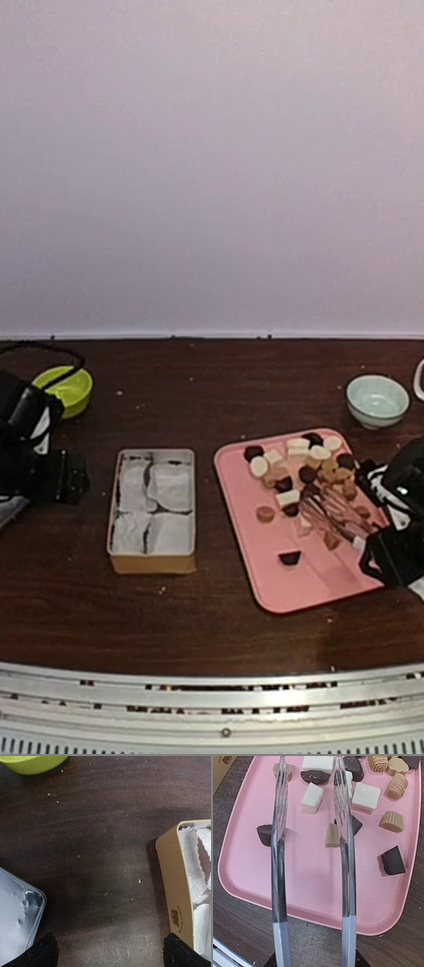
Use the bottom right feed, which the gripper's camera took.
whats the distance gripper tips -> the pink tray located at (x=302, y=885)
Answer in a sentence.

It's 0.095 m.

